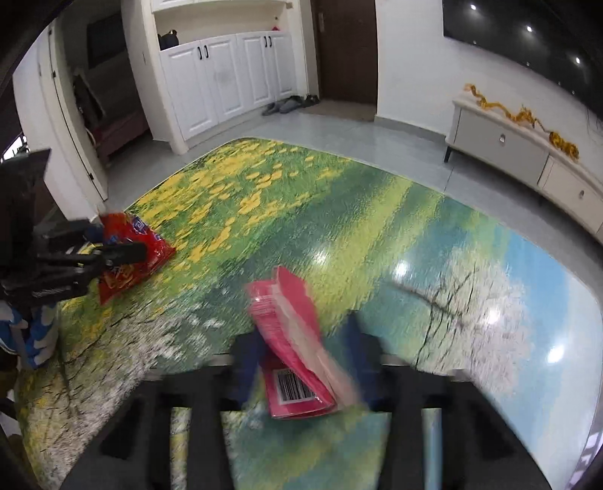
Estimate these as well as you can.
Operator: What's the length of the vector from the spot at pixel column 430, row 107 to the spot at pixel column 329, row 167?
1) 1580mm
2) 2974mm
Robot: 1)
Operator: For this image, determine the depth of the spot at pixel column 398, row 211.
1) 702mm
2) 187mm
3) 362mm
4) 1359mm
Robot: 2)
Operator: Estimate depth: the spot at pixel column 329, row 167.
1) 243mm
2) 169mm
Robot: 1)
